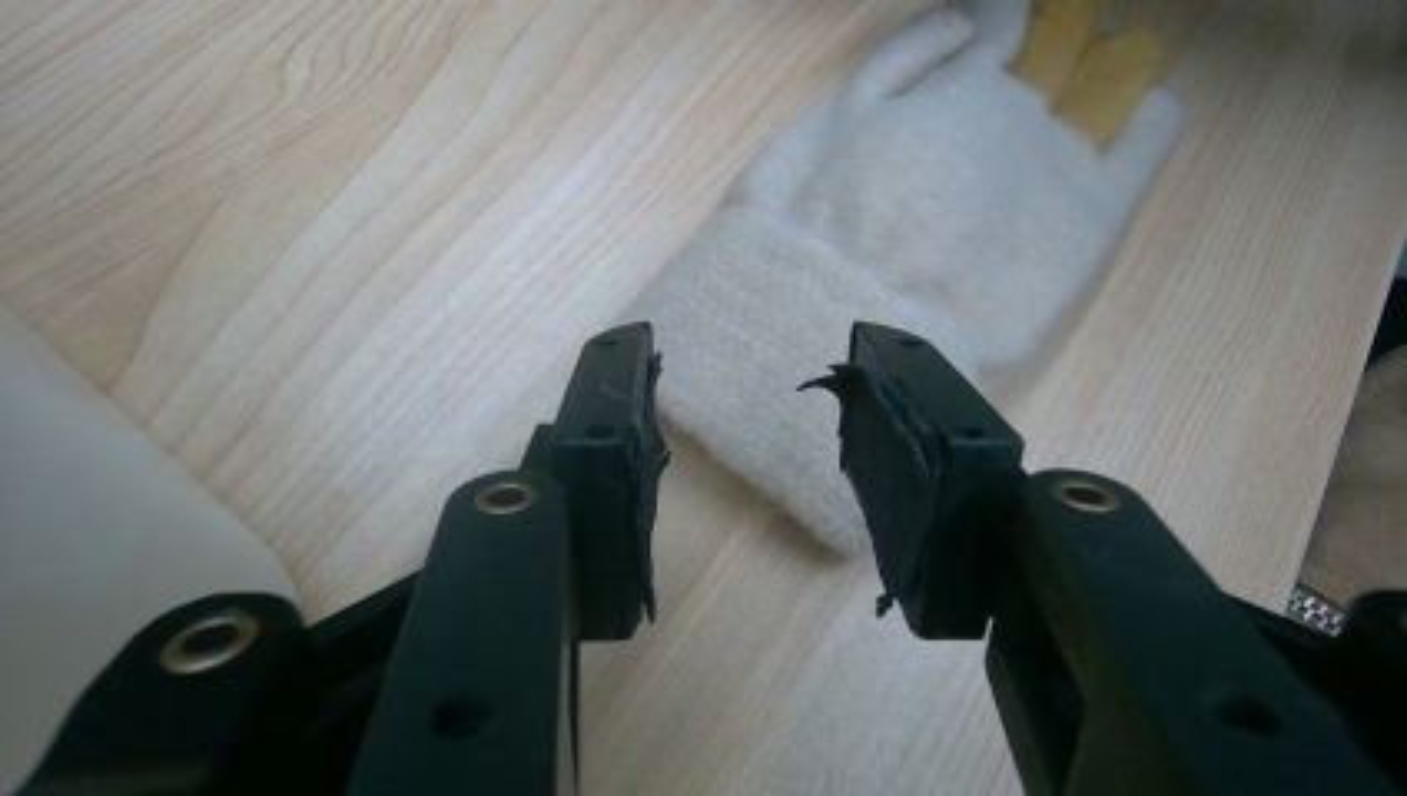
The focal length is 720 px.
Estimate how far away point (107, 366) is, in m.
0.157
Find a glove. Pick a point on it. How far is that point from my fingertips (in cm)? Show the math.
Where the fingertips would meet: pixel (735, 367), depth ≈ 10.8 cm
Glove: pixel (924, 210), depth ≈ 18.9 cm
Forward = object depth − fingertip depth = 18.9 − 10.8 = 8.1 cm
Right of the fingertips ≈ 5.3 cm
Down from the fingertips ≈ -4.5 cm
Total distance = √(forward² + right² + down²) = √(8.1² + 5.3² + (-4.5)²) = 10.7 cm
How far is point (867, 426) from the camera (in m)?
0.102
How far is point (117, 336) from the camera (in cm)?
16.0
